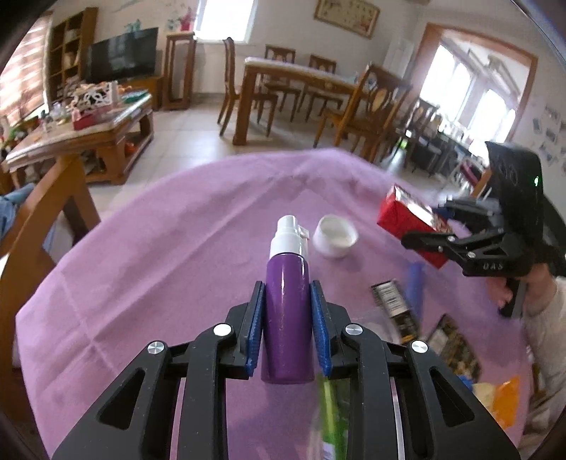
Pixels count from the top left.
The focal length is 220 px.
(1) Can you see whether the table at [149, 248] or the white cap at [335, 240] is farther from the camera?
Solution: The white cap is deeper.
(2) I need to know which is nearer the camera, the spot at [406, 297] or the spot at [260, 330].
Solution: The closer one is the spot at [260, 330].
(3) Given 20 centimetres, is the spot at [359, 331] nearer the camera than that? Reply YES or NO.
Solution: YES
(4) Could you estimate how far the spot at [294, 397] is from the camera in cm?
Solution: Somewhere near 10.4 centimetres.
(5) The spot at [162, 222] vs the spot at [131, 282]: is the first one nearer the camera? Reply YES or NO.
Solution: NO
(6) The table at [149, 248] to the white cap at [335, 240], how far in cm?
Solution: Looks like 15.8 centimetres.
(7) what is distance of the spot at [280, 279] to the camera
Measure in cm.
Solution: Its depth is about 11.9 centimetres.
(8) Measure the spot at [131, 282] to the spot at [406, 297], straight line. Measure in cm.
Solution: Somewhere around 22.2 centimetres.
